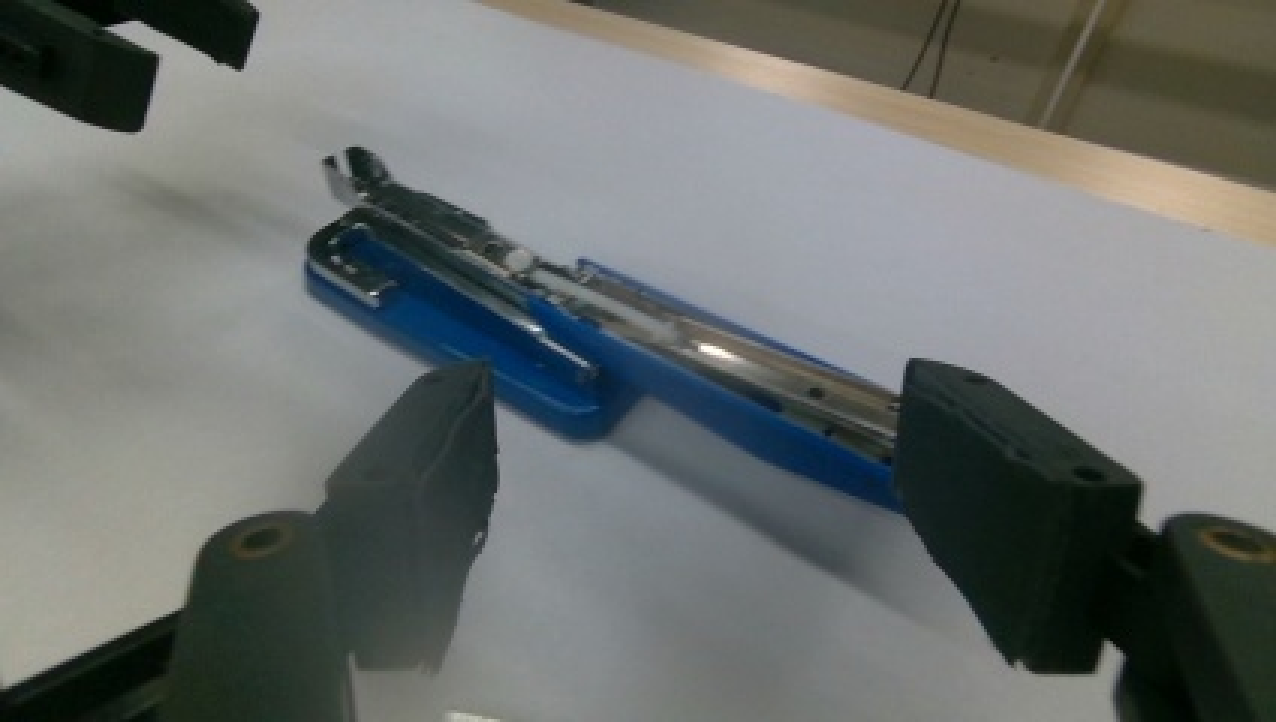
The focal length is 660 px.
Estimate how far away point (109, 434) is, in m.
0.188
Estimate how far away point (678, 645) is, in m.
0.147
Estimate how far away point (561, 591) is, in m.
0.155
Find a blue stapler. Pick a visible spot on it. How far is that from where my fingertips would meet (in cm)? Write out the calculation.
Where the fingertips would meet: pixel (688, 398), depth ~ 11.2 cm
Blue stapler: pixel (591, 341), depth ~ 17.7 cm
Ahead = object depth - fingertip depth = 17.7 - 11.2 = 6.5 cm
Right of the fingertips ~ -2.1 cm
Down from the fingertips ~ -1.2 cm
Straight-line distance = sqrt(ahead**2 + right**2 + down**2) = sqrt(6.5**2 + (-2.1)**2 + (-1.2)**2) = 6.9 cm
